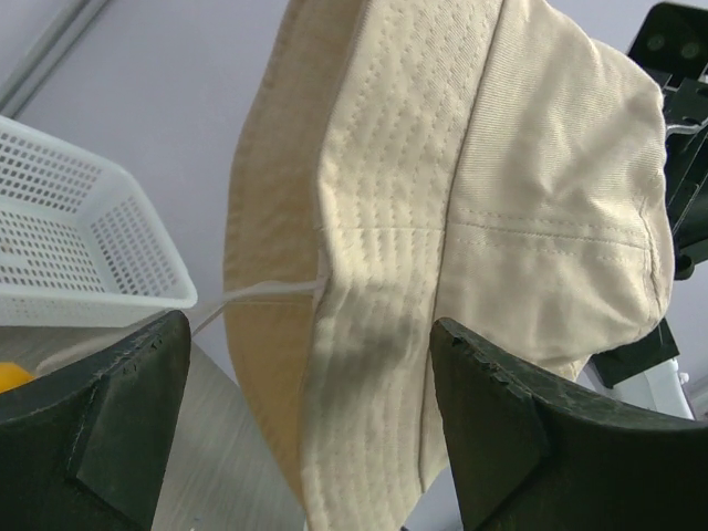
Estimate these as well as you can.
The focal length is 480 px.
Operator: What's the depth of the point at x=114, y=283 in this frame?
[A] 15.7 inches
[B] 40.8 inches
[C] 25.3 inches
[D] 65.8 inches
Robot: [C] 25.3 inches
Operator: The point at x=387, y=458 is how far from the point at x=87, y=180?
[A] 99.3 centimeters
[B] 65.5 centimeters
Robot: [B] 65.5 centimeters
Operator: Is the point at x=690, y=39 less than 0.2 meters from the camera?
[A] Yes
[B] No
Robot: [B] No
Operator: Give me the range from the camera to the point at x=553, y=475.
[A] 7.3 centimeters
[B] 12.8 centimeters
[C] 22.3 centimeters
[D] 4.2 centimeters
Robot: [A] 7.3 centimeters
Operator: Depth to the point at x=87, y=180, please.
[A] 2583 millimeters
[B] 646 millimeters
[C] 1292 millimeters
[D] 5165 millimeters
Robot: [B] 646 millimeters
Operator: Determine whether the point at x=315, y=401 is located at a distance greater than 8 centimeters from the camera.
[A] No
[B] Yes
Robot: [B] Yes
